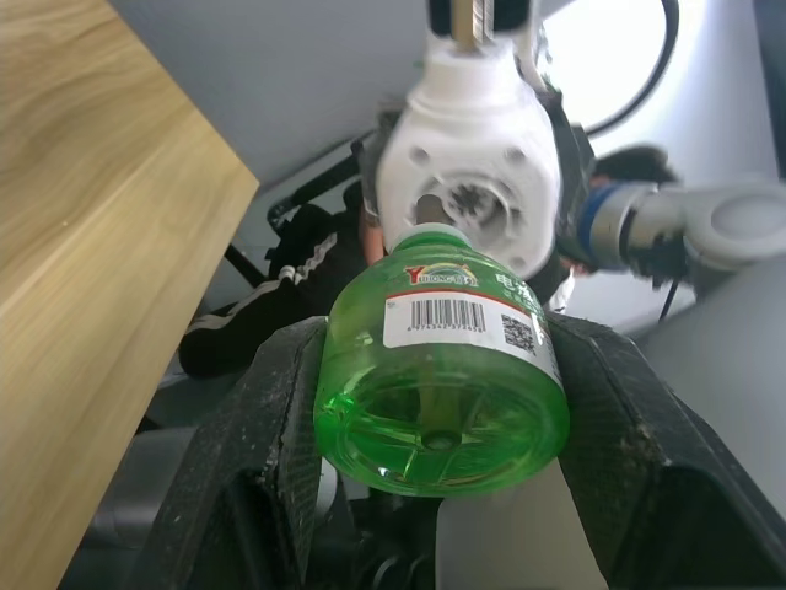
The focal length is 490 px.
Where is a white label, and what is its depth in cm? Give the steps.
Pixel: (424, 316)
Edge pixels: (386, 311), (551, 346)
Size in pixels = sqrt((551 - 386)**2 + (346 - 311)**2) = 169 px
Real size ~ 2.8 cm
Distance from the camera = focal length * real size / size in pixels = 490 * 2.8 / 169 = 8.1 cm
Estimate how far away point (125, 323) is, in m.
0.316
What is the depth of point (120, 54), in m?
0.442
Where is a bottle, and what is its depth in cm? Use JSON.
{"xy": [440, 396], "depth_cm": 7.3}
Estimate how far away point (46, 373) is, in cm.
26.1
